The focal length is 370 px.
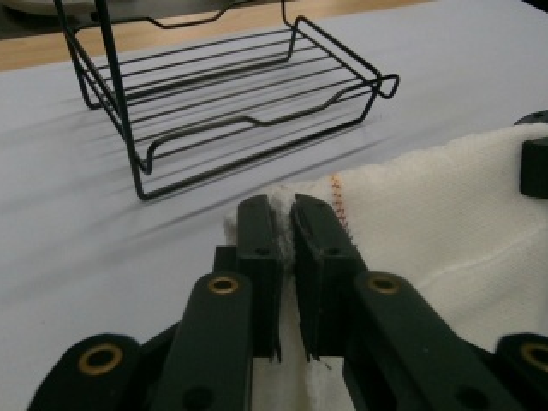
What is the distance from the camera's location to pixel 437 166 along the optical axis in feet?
0.367

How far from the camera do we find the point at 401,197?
0.107 m

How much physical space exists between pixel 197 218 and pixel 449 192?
0.502ft

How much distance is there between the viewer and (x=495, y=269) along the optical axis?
0.402 ft

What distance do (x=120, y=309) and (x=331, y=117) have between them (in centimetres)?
22.7

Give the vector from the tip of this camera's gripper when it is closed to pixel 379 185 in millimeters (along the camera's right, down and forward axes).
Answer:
(28, -13, -10)

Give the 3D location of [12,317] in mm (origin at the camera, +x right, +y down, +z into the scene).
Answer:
(-128, 55, 171)

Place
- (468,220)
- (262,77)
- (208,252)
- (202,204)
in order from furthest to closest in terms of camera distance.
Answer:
(262,77)
(202,204)
(208,252)
(468,220)

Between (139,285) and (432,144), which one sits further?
(432,144)

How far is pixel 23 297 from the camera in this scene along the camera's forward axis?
17.8 cm

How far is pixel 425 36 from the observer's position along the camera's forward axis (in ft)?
1.510

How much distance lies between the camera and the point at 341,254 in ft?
0.245

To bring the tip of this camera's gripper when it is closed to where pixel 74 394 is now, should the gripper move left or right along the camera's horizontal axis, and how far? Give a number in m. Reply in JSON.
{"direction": "left", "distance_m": 0.027}

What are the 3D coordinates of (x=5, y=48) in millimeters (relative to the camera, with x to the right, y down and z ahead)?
(-264, -155, 343)

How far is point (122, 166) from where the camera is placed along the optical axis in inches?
9.64

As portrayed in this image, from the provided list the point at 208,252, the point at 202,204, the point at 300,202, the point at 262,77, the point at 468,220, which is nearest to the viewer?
the point at 300,202

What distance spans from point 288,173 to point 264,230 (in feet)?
0.612

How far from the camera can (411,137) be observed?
1.051ft

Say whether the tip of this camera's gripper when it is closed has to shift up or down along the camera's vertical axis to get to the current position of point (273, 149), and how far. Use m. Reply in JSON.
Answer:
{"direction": "up", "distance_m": 0.049}

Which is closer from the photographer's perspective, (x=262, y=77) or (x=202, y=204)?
(x=202, y=204)

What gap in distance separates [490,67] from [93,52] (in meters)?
0.429

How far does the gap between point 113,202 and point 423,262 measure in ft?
0.600

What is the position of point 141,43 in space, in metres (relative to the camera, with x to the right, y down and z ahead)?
(-0.141, -0.172, 0.384)

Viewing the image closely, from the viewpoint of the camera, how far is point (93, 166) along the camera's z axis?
0.241 m

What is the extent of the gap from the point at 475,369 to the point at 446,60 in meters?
0.449

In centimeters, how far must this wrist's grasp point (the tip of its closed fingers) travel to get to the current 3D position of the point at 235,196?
13.5

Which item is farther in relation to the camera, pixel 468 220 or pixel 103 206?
pixel 103 206
